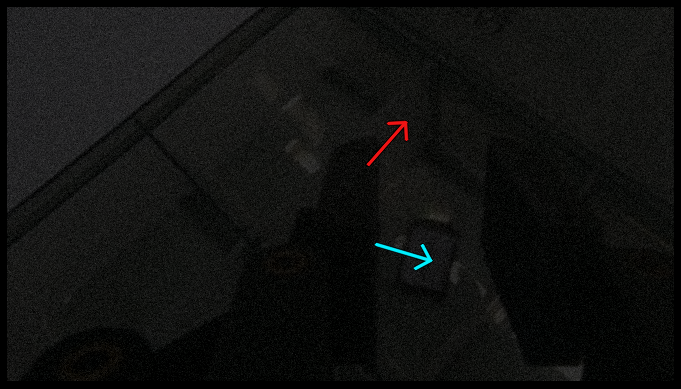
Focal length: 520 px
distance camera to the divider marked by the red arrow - 5.6 inches
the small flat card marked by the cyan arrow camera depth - 5.7 inches
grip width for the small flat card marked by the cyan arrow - 0.6 inches
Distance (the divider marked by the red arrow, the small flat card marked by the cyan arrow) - 1.5 inches
